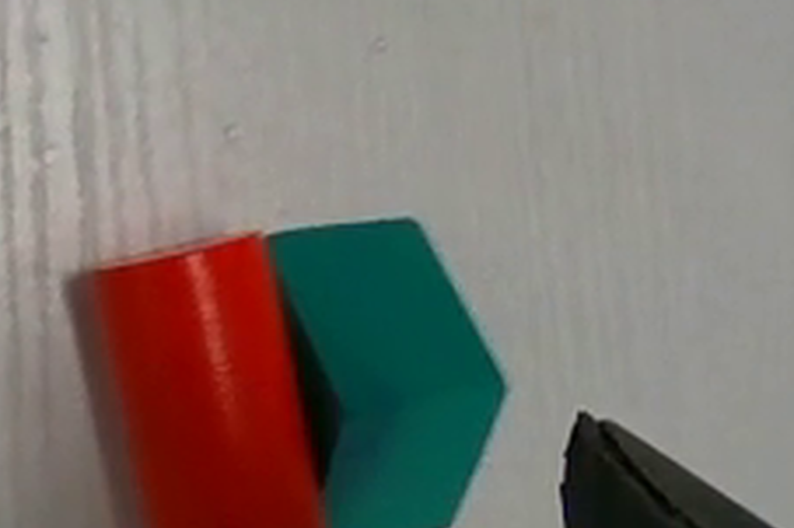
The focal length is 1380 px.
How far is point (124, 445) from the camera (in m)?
0.194
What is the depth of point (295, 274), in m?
0.196
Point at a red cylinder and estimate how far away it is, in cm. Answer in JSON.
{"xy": [208, 431], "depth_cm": 17.6}
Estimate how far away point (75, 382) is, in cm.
19.2
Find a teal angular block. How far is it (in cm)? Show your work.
Location: (397, 379)
Opposite edges: (304, 395), (492, 355)
Apparent size = √((492 − 304)² + (395 − 355)²) = 192 px
True size ≈ 2.7 cm
Distance from the camera = focal length × true size / apparent size = 1380 × 2.7 / 192 = 19.4 cm
